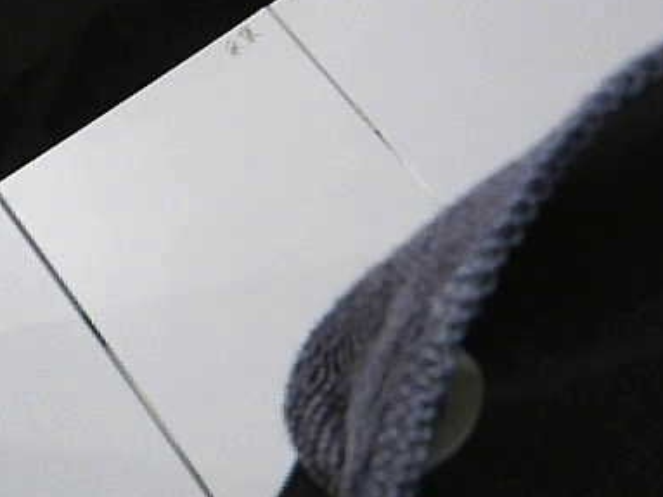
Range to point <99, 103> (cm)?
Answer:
The depth is 280.1 cm.
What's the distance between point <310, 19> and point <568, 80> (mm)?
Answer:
Looks like 321 mm.
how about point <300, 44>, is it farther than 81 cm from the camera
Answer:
yes
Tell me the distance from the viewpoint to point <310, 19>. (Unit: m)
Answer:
The camera is 1.063 m from point <310, 19>.
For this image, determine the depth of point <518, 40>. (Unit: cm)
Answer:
Depth: 103.7 cm.
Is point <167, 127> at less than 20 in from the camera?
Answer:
no
